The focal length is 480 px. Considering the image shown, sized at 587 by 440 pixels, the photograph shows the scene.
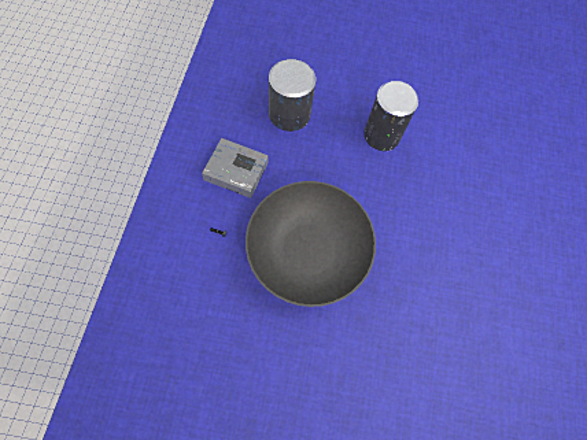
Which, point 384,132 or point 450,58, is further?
point 450,58

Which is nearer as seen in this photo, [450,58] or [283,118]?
[283,118]

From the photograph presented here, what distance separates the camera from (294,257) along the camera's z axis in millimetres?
740

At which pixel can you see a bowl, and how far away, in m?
[310,243], 0.749 m

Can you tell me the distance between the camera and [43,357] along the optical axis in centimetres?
152.2

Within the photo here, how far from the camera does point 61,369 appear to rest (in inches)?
59.53

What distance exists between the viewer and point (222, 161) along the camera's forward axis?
76.6 centimetres

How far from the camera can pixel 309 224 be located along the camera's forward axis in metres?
0.760

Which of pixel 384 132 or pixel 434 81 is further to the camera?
pixel 434 81

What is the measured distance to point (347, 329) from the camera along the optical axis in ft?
2.329

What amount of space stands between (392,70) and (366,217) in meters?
0.334

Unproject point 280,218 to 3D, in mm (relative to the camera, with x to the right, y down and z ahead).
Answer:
(-19, -3, 752)

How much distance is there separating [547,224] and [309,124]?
446 mm

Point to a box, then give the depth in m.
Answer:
(235,167), 0.763 m

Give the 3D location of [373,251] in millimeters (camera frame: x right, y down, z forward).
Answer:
(119, 46, 703)

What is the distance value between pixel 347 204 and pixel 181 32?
5.103ft

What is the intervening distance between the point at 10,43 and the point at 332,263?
5.980ft

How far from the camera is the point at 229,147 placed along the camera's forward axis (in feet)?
2.544

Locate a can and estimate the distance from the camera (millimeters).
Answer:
[291, 95], 721 millimeters

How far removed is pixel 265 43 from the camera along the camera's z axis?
88.8 centimetres
